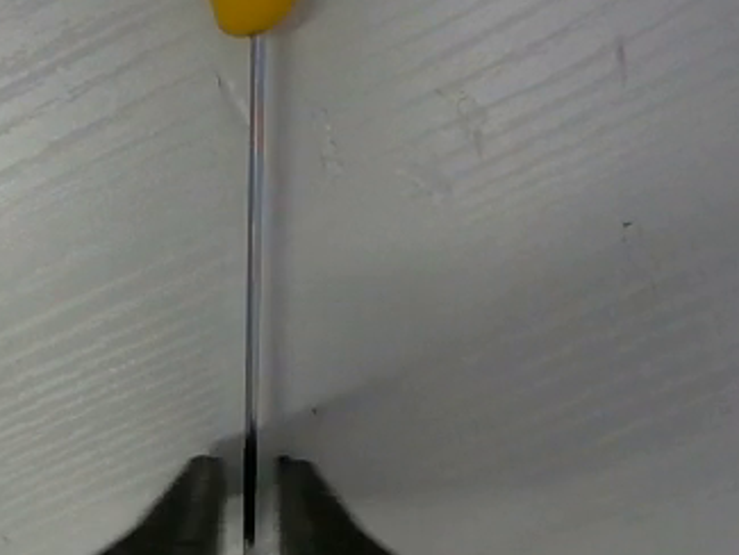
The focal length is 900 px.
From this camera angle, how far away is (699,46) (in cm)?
13.7

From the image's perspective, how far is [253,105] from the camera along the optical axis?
134 mm

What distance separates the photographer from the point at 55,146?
0.438 ft

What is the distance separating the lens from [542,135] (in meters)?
0.138

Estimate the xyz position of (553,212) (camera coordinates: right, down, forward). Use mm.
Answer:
(27, -9, 140)

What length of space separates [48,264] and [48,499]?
4.0 centimetres

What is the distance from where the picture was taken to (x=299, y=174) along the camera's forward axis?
0.448 feet

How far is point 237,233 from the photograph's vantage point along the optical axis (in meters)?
0.137

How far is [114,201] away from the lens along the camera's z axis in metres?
0.135

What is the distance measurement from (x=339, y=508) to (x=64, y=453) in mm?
55

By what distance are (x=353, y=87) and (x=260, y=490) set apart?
6.6 centimetres

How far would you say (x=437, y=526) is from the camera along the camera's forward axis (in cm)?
14.9

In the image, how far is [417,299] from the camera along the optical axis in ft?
0.463

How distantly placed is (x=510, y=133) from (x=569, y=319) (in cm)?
3.0

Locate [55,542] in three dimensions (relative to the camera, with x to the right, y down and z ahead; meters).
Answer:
(-0.054, 0.045, 0.145)

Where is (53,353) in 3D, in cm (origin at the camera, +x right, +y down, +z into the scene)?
(-5.1, 1.2, 13.9)

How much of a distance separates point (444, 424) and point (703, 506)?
44mm
